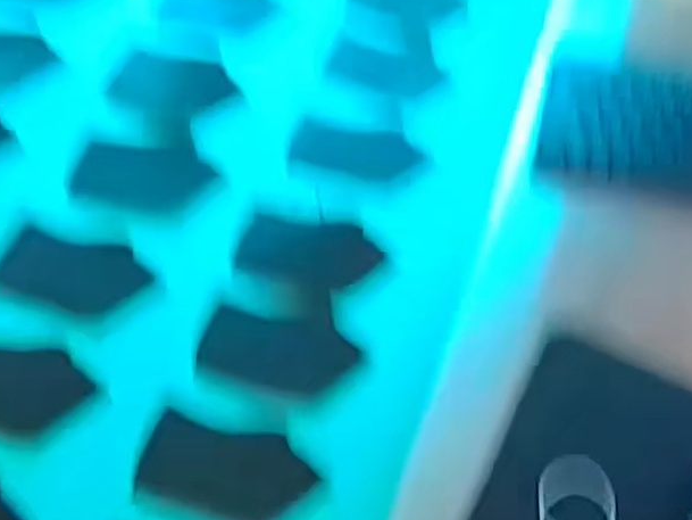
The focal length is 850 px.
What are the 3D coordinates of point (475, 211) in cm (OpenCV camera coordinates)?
(10.8, -4.1, 70.5)

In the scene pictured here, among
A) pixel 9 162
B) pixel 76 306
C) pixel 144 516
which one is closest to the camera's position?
pixel 144 516

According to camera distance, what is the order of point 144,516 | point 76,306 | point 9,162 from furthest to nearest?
point 9,162 > point 76,306 > point 144,516

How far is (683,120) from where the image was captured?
73.1cm

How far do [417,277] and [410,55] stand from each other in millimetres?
249

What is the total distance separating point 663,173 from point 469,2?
0.265m

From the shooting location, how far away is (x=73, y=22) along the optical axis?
0.831 meters

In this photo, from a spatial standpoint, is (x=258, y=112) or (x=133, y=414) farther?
(x=258, y=112)

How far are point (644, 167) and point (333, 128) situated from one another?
0.921ft

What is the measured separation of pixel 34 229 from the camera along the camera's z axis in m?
0.726

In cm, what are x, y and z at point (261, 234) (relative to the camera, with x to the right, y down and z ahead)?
(-7.0, -2.1, 72.2)

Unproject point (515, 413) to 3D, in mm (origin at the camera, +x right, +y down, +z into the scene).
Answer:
(121, 110, 610)

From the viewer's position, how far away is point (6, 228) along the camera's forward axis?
28.63 inches

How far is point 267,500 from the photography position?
623 millimetres

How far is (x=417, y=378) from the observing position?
0.642 m

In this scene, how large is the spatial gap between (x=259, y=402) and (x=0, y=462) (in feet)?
0.601

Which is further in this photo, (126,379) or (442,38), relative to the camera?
(442,38)

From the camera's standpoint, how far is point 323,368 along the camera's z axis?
66.4 centimetres

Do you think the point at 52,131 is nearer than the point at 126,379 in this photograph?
No

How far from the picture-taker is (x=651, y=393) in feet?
1.996

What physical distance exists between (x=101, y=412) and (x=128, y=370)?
0.118ft

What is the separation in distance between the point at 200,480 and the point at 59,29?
0.458 meters

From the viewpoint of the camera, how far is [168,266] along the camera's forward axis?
70.4 centimetres
